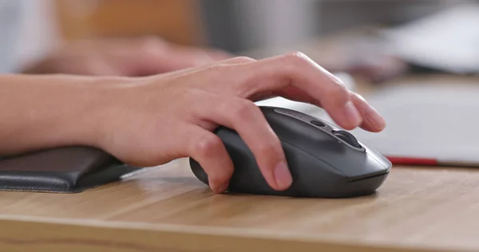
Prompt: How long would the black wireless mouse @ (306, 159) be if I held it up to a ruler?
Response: 11.0 centimeters

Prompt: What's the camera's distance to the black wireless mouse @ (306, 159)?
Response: 63.9 centimeters

